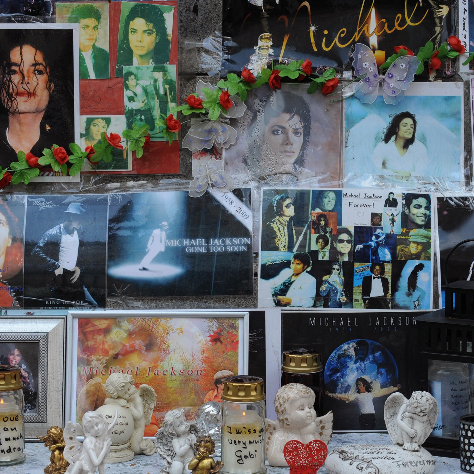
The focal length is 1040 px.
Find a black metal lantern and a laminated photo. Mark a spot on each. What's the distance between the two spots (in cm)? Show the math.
Black metal lantern: at (471, 360), depth ≈ 141.8 cm
Laminated photo: at (155, 357), depth ≈ 155.6 cm
Gap in the image plane ≈ 45.6 cm
Depth gap = 155.6 - 141.8 = 13.8 cm
Straight-line distance = √(gap in the image plane² + depth gap²) = √(45.6² + 13.8²) = 47.6 cm
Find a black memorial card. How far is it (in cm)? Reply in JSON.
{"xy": [179, 244], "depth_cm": 157.4}
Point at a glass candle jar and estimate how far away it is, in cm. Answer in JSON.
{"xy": [244, 428], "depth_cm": 137.1}
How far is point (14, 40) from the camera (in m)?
1.562
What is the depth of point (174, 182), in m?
1.581
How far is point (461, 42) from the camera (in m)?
1.560
